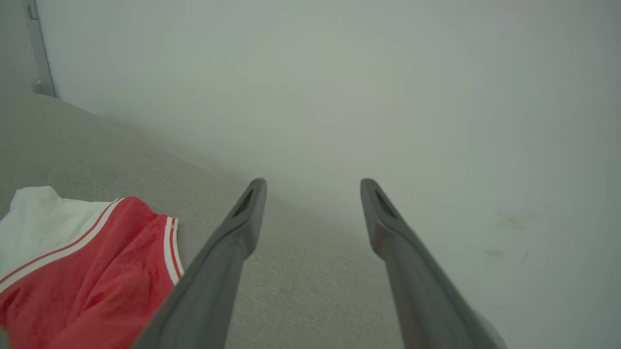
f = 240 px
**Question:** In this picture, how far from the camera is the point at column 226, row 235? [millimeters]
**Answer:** approx. 78 millimeters

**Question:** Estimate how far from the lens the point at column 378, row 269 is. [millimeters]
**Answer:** approx. 397 millimeters

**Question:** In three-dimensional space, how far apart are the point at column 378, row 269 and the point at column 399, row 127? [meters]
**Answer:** approx. 0.273 meters

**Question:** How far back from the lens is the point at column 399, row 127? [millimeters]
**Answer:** approx. 473 millimeters

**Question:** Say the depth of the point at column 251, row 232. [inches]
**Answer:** approx. 3.4 inches

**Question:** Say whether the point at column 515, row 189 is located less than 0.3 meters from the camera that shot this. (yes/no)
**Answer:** no

